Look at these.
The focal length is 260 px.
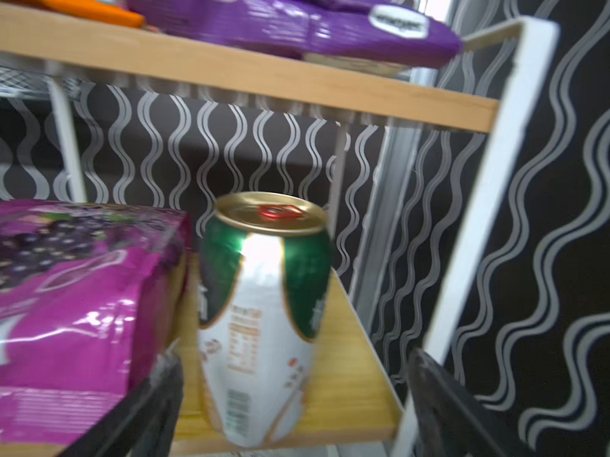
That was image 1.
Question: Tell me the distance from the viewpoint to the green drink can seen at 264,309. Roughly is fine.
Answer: 0.10 meters, roughly.

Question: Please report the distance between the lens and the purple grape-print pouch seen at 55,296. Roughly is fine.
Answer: The purple grape-print pouch seen at 55,296 sits about 0.11 meters away.

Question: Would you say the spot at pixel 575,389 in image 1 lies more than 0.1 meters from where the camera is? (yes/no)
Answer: Yes.

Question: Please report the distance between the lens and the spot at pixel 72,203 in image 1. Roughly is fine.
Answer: That's 0.20 meters.

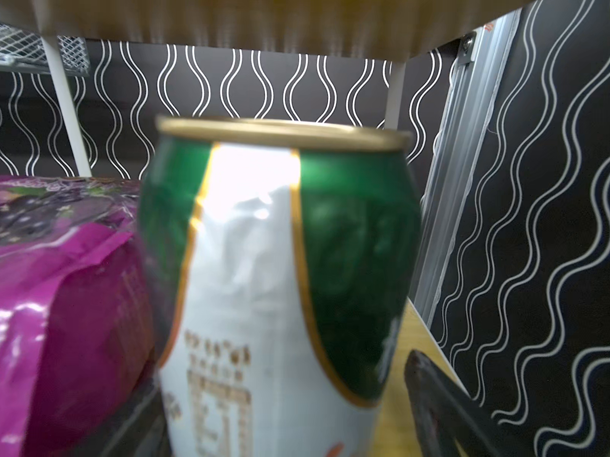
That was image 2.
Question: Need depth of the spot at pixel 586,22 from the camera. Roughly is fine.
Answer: 0.20 meters, roughly.

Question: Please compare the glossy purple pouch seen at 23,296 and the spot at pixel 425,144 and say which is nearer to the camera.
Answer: Should be the glossy purple pouch seen at 23,296.

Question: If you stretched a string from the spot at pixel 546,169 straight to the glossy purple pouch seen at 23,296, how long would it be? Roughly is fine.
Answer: Close to 0.34 meters.

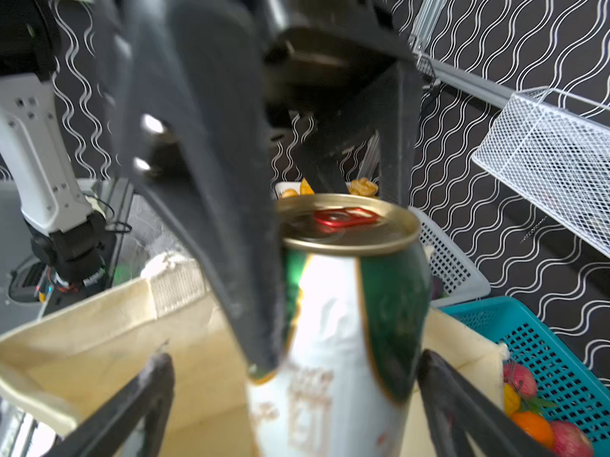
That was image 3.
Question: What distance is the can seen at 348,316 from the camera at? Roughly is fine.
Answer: Approximately 0.07 meters.

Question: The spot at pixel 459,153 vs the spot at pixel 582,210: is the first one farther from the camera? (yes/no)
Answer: Yes.

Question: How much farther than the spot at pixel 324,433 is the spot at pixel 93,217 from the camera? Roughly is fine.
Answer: 0.32 meters behind.

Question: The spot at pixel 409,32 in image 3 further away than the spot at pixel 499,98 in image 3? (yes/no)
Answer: Yes.

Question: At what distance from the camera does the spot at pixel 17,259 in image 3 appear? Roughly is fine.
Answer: Somewhere near 0.45 meters.

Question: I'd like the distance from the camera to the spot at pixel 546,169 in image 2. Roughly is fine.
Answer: Maybe 0.23 meters.

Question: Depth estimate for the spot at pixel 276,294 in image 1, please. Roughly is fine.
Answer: The camera is 0.10 meters from the spot at pixel 276,294 in image 1.

